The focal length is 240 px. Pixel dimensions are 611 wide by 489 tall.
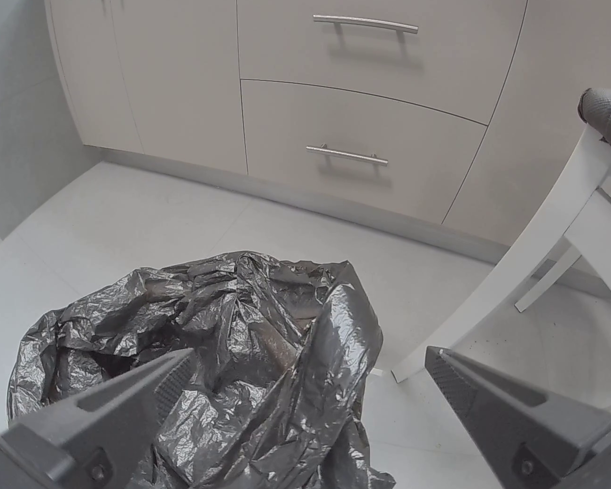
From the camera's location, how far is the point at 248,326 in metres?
0.159

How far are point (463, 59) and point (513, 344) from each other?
1.816 feet

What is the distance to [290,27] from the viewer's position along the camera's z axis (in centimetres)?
30.6

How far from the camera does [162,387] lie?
65mm

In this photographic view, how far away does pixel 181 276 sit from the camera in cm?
19.3

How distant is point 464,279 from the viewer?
1.709ft

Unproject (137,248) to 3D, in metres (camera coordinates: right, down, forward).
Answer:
(-0.416, 0.014, 0.529)

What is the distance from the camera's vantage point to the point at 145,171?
759 mm

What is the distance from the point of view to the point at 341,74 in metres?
0.341

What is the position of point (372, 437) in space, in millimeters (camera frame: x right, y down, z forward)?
(103, 300, 313)

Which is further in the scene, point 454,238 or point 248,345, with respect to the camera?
point 454,238

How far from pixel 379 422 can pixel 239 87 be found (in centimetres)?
63.7

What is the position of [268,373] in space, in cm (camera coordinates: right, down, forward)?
(-2.6, 9.0, 15.8)

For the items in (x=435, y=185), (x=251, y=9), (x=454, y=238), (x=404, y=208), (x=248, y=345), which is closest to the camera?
(x=248, y=345)

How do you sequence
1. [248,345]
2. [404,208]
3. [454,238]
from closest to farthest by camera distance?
[248,345] < [404,208] < [454,238]

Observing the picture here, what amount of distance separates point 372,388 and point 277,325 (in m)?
0.327

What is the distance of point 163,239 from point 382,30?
627 mm

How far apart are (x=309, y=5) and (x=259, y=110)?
0.213m

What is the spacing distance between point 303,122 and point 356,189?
173 mm

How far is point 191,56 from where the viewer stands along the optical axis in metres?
0.380

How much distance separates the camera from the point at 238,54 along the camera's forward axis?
0.360 metres

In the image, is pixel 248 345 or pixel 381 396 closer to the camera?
pixel 248 345

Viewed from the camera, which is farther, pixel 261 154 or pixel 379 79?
pixel 261 154
